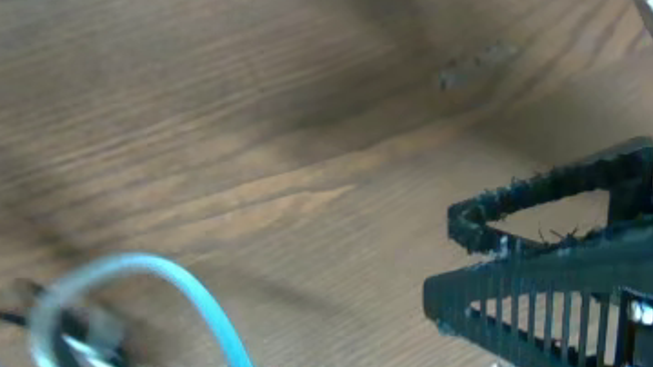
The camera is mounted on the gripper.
- depth of the spot at pixel [191, 113]
A rough figure will do.
- I'd estimate 37 centimetres.
- How far does the camera sit from the spot at pixel [64, 287]? A rough figure will do.
- The depth is 32 centimetres.
- How far off is the spot at pixel [479, 164] from whoever took this picture? A rough figure will do.
- Depth: 44 centimetres.
- What's the depth to the spot at pixel [590, 306]? A rough figure will do.
- Roughly 19 centimetres.
- From the camera, how far is the spot at pixel [88, 24]? A rough figure will do.
- 36 centimetres, roughly.
- Which of the two, the spot at pixel [60, 342] or the spot at pixel [482, 37], is further from the camera?
- The spot at pixel [482, 37] is the more distant one.
